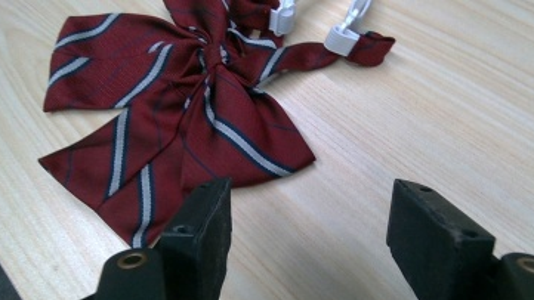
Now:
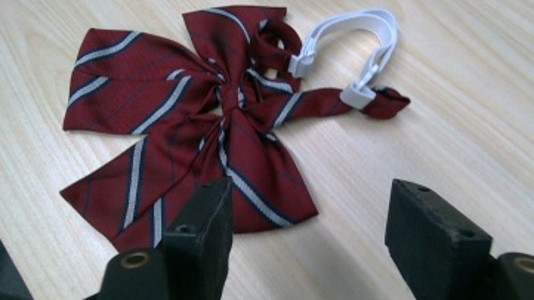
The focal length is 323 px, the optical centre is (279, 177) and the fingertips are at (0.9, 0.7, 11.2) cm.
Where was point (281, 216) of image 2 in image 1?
[278, 165]
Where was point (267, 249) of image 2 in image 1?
[265, 201]
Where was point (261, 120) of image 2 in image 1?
[246, 75]
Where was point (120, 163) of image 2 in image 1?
[104, 133]
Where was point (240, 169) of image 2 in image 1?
[229, 121]
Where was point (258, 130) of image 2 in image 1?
[243, 84]
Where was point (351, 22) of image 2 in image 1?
out of view
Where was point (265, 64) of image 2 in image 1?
[246, 24]
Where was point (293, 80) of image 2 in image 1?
[275, 38]
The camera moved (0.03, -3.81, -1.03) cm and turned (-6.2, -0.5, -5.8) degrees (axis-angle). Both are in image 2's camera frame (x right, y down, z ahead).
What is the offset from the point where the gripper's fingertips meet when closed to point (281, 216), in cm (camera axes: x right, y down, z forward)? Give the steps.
Same point in image 1: (278, 165)
Lens distortion: small
With the camera's turn undone = (278, 165) rotated by (6.2, 0.5, 5.8) degrees = (284, 130)
Parallax in y = 130 - 216 = -86 px
Pixels from centre = 130 - 177 = -47 px
Depth = (focal length * move down - pixels from centre * move ahead) / parallax = (323 * (-3.81) - (-47) * (-1.03)) / (-86) = (-1230.63 - 48.41) / (-86) = -1279.04 / (-86) = 14.9 cm
Right of the camera = (x - centre x) * depth / focal length = (281 - 279) * 14.9 / 323 = 0.1 cm
Down from the camera = (y - centre y) * depth / focal length = (216 - 177) * 14.9 / 323 = 1.8 cm
Offset = (right, down, depth) - fingertips = (0.1, 1.8, 14.9) - (0.9, 0.7, 11.2) = (-0.8, 1.1, 3.7) cm
Is that point where the fingertips would close? no
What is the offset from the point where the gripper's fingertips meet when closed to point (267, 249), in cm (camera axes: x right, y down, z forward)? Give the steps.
Same point in image 1: (265, 201)
Lens distortion: small
With the camera's turn undone = (265, 201) rotated by (6.2, 0.5, 5.8) degrees = (267, 165)
Parallax in y = 165 - 249 = -84 px
Pixels from centre = 165 - 177 = -12 px
Depth = (focal length * move down - pixels from centre * move ahead) / parallax = (323 * (-3.81) - (-12) * (-1.03)) / (-84) = (-1230.63 - 12.36) / (-84) = -1242.99 / (-84) = 14.8 cm
Right of the camera = (x - centre x) * depth / focal length = (267 - 279) * 14.8 / 323 = -0.5 cm
Down from the camera = (y - centre y) * depth / focal length = (249 - 177) * 14.8 / 323 = 3.3 cm
Offset = (right, down, depth) - fingertips = (-0.5, 3.3, 14.8) - (0.9, 0.7, 11.2) = (-1.4, 2.6, 3.6) cm
Is that point where the fingertips would close? no
